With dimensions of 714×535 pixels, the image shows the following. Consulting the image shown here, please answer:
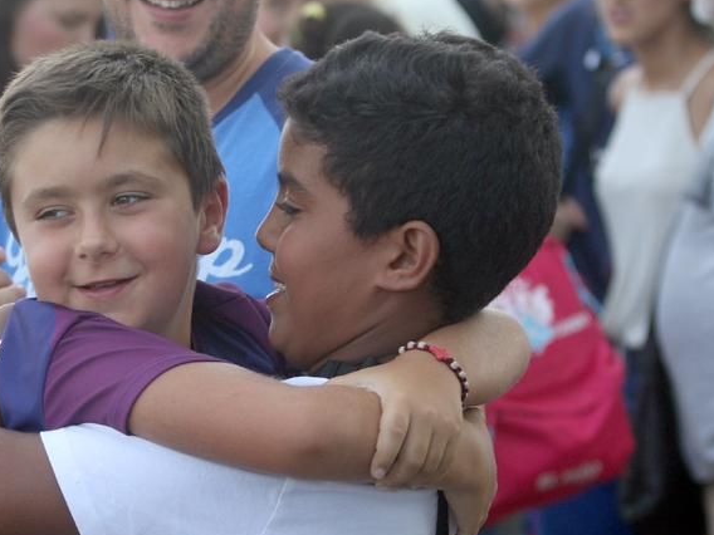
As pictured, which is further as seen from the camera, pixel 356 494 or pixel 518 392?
pixel 518 392

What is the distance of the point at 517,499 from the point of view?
3.79m

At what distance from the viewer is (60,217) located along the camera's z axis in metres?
2.09

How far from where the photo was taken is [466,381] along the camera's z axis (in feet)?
6.88

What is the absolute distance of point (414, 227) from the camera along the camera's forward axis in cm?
213

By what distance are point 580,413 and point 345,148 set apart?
1.86 meters

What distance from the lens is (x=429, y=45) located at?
7.04 ft

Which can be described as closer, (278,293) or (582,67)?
(278,293)

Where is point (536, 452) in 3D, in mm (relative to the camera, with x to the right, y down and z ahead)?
(368, 382, 3800)

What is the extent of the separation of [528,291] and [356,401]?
6.55 feet

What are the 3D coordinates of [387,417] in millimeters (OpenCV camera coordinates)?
(32, 155, 1899)

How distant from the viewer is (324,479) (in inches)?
74.8

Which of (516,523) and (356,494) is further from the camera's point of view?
(516,523)

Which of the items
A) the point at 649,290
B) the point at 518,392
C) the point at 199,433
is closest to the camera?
the point at 199,433

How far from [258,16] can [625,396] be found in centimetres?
257

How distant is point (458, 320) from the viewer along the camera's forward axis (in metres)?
2.24

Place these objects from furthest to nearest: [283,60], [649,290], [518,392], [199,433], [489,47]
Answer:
[649,290] → [518,392] → [283,60] → [489,47] → [199,433]

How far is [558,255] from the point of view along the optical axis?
403 cm

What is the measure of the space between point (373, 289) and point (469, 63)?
0.94 ft

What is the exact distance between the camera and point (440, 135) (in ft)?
6.92

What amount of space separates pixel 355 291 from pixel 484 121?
252 mm

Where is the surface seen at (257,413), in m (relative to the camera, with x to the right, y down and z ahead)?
(-0.10, 0.15, 1.86)

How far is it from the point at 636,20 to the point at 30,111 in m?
3.44
